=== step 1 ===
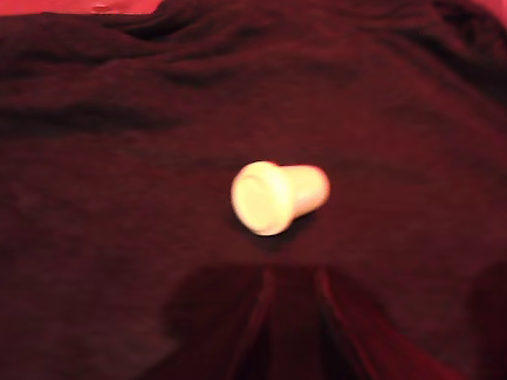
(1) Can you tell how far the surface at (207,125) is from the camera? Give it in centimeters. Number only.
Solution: 31.9
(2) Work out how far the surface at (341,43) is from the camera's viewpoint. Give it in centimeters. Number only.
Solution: 36.4
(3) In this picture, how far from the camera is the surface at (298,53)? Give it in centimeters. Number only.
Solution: 35.2
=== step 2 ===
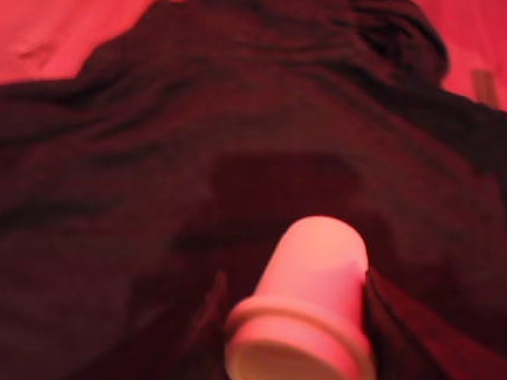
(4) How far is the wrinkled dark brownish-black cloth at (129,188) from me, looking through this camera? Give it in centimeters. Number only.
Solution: 33.9
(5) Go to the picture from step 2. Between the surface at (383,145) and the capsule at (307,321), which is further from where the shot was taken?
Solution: surface at (383,145)
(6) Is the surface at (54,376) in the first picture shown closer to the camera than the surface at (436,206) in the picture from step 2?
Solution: Yes
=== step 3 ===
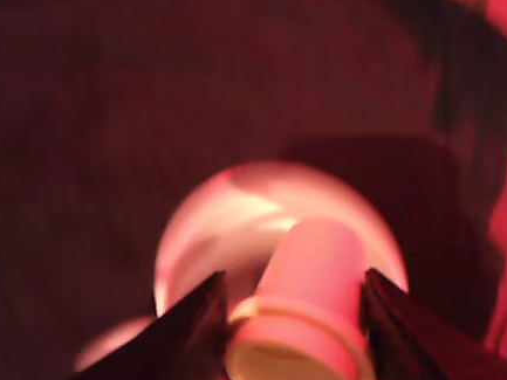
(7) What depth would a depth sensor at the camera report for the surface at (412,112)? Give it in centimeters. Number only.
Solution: 31.3
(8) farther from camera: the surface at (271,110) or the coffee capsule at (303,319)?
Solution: surface at (271,110)
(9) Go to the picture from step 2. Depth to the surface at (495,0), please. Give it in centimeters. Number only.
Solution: 52.6
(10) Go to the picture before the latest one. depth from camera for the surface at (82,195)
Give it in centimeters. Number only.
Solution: 33.1
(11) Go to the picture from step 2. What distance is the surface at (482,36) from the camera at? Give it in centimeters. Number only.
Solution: 48.6
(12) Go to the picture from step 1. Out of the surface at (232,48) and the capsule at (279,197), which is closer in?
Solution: capsule at (279,197)
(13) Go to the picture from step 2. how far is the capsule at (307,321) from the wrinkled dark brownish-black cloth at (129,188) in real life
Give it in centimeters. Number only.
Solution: 25.0
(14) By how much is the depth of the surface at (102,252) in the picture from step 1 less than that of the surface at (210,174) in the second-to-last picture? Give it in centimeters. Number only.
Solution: 9.8
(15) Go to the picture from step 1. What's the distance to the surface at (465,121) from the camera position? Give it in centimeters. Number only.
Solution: 34.2
